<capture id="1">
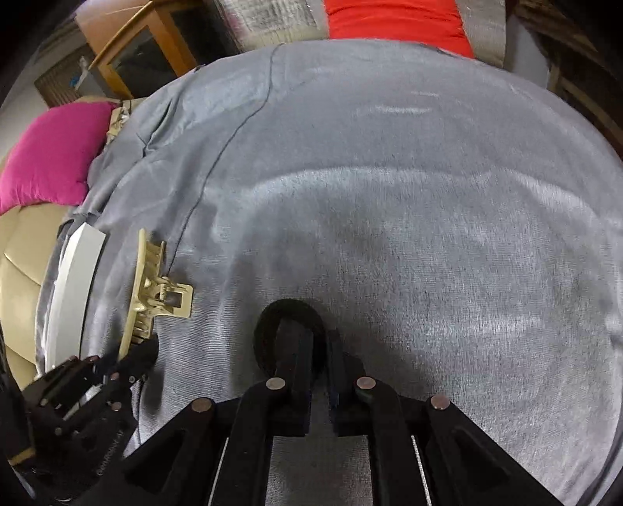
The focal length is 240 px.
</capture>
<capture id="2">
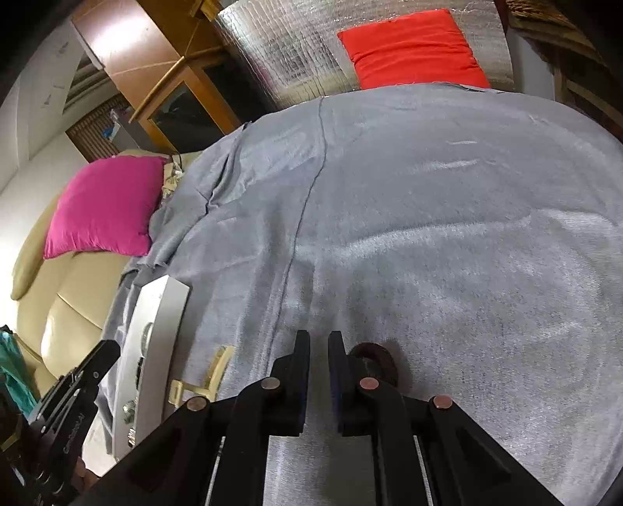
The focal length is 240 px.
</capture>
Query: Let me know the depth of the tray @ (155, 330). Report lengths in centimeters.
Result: It's roughly 26.3 cm from the lens.
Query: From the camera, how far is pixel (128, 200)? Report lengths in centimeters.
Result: It's about 47.9 cm away.
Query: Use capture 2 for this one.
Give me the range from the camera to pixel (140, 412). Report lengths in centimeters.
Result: The camera is 20.7 cm from pixel (140, 412).
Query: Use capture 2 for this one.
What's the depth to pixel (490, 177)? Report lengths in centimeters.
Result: I'd say 20.8 cm.
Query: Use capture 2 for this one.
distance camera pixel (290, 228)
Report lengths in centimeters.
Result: Approximately 31.6 cm.
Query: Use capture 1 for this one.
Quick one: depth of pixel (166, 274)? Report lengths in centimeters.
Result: Around 18.1 cm.
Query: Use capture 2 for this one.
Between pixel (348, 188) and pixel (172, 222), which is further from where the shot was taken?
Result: Pixel (172, 222), I'd say.
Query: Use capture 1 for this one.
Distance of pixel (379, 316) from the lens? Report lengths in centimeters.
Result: It's roughly 12.3 cm from the lens.
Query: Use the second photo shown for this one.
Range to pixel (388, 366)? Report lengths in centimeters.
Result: About 15.5 cm.
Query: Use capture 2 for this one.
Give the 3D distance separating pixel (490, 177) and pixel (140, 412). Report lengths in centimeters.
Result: approx 51.8 cm
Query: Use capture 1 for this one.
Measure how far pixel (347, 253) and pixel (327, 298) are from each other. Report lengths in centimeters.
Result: About 3.1 cm apart.
